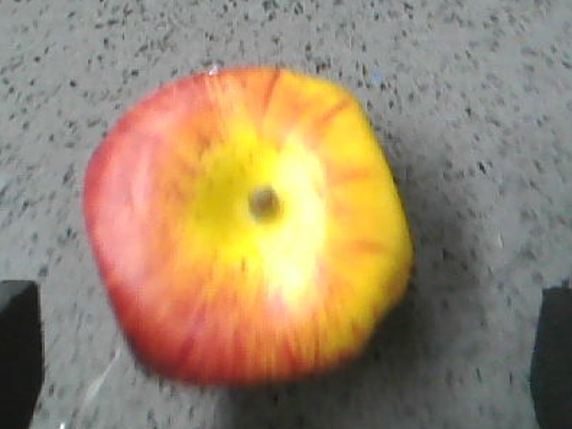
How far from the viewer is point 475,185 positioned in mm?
209

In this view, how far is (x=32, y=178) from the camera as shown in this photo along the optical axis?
201mm

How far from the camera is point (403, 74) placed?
8.44 inches

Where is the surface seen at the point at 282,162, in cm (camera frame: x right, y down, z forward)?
(-0.1, -1.0, 14.2)

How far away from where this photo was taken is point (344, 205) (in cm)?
14.1

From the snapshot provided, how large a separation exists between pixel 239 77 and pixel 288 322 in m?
0.051

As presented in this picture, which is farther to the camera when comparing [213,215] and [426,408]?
[426,408]

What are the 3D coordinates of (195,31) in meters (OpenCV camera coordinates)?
(-0.027, -0.055, 0.213)

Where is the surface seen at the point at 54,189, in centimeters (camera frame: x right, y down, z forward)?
(-6.4, -0.7, 20.1)

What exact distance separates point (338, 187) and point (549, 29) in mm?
120

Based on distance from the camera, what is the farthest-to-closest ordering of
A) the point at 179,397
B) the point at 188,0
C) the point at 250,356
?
1. the point at 188,0
2. the point at 179,397
3. the point at 250,356

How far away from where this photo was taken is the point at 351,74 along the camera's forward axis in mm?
213

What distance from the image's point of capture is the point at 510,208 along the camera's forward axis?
20.9 cm

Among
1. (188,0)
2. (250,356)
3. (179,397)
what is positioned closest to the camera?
(250,356)

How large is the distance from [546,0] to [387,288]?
0.130 metres

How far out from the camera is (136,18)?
8.36 inches

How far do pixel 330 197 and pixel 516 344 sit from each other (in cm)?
9.1

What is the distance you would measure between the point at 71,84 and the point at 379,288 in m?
0.116

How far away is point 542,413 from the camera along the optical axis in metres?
0.110

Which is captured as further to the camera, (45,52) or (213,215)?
(45,52)

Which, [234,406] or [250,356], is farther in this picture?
[234,406]

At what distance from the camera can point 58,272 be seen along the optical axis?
197 millimetres

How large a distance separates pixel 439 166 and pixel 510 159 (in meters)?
0.022
